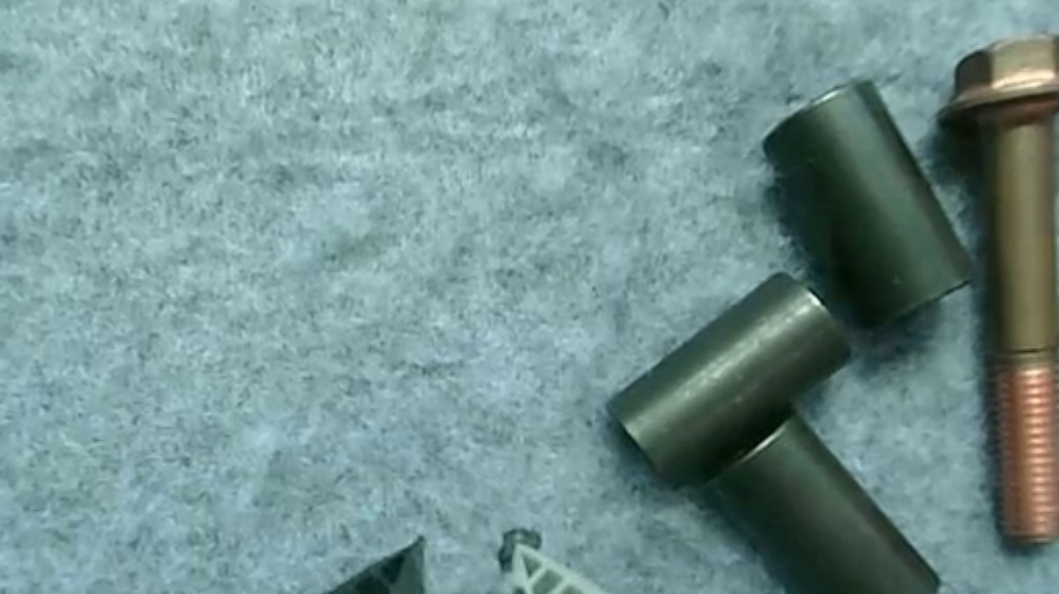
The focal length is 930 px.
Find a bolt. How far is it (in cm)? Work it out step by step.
Location: (1020, 293)
Opposite edges: (995, 508), (1022, 39)
Span in the image = sqrt((1022 - 995)^2 + (508 - 39)^2) = 470 px
Actual span ≈ 7.1 cm
Distance from the camera = focal length * actual span / span in the image = 930 * 7.1 / 470 = 14.0 cm
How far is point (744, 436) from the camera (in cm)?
14.2
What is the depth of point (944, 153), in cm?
15.0
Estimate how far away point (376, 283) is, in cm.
15.9
